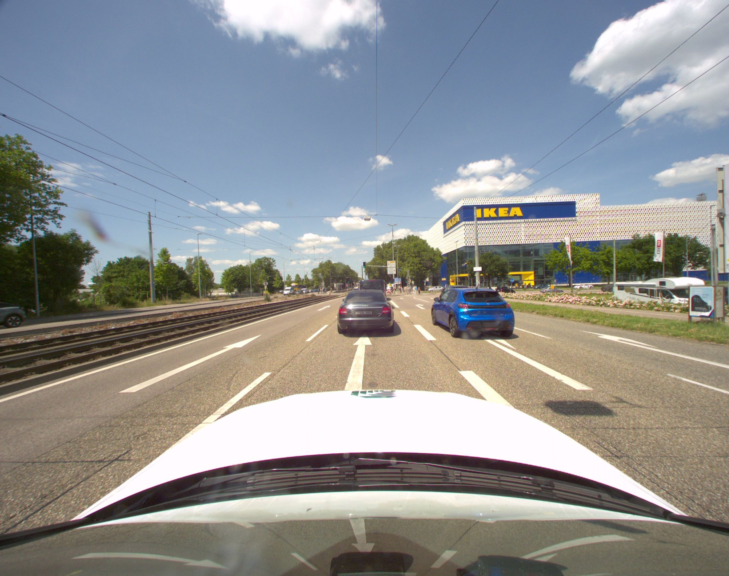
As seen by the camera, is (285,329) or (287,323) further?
(287,323)

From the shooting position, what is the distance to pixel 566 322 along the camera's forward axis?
10.8 m

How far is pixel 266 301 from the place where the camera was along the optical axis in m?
35.2

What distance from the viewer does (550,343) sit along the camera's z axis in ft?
22.7

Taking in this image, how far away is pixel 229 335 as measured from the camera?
8.94m

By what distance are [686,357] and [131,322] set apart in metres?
21.0

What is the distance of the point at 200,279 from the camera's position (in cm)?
5206

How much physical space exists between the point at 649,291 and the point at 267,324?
113 ft

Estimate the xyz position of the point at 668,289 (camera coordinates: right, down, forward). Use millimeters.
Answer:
(26914, 309, 24583)

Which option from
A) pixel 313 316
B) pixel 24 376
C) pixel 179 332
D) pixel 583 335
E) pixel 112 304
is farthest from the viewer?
pixel 112 304

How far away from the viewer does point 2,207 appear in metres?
20.2

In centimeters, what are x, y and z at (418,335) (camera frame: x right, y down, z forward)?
(145, 147, 819)

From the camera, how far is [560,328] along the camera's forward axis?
937cm

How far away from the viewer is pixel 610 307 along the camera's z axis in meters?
14.6

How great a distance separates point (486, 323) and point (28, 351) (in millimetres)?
12979

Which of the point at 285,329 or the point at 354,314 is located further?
the point at 285,329

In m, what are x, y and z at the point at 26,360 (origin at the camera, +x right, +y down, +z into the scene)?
(-8.36, 1.79, 6.64)

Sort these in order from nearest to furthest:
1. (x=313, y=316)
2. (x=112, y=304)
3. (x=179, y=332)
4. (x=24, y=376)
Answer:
(x=24, y=376)
(x=179, y=332)
(x=313, y=316)
(x=112, y=304)

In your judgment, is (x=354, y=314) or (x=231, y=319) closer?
(x=354, y=314)

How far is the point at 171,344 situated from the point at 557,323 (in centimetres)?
1290

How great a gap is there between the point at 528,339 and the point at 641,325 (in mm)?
4434

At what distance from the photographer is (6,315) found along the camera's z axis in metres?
14.4

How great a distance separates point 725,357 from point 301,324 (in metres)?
11.5
